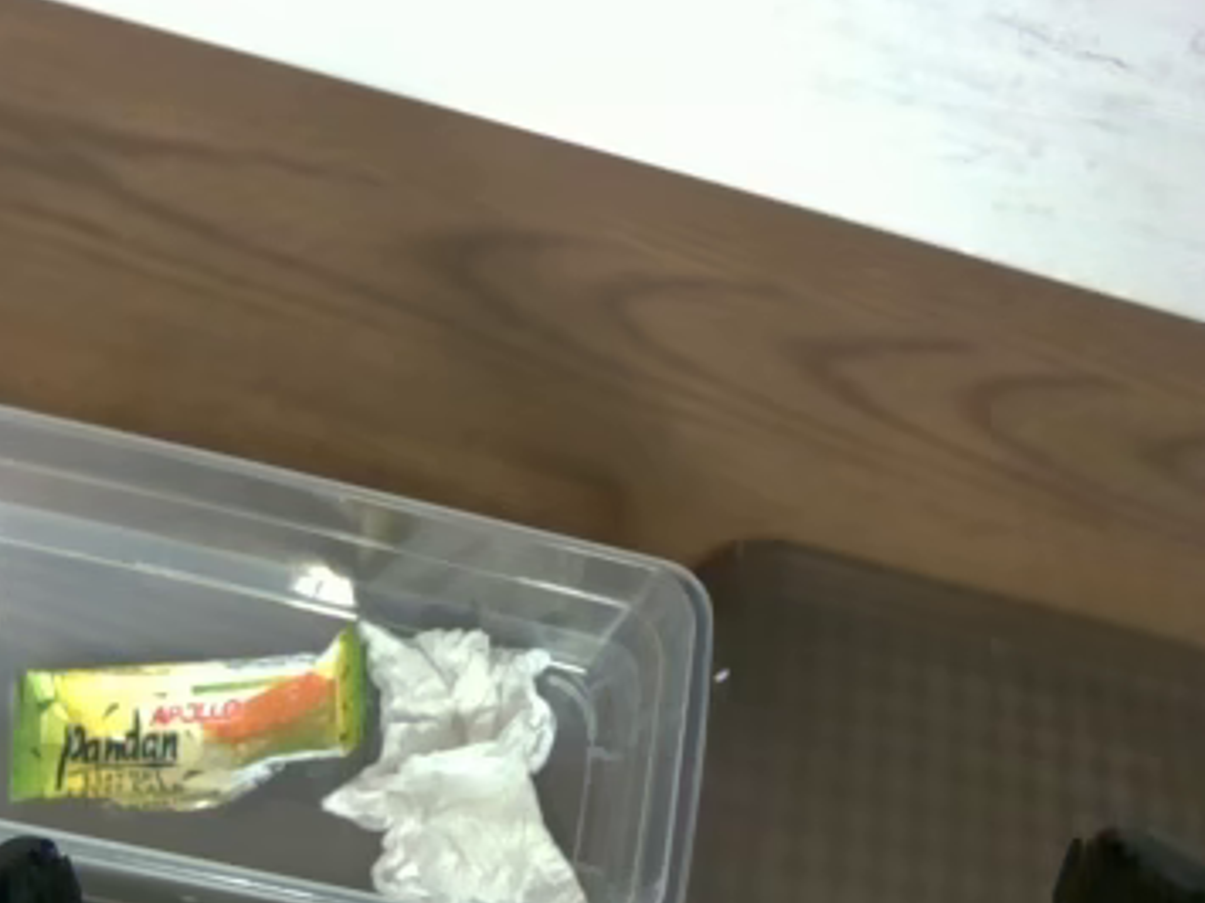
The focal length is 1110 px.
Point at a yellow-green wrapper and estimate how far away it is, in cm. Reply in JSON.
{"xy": [191, 731], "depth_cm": 41.7}
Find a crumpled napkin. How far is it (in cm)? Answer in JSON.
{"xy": [453, 779], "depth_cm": 40.0}
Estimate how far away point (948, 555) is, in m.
0.542
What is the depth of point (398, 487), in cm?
50.1
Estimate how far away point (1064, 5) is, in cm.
49.9
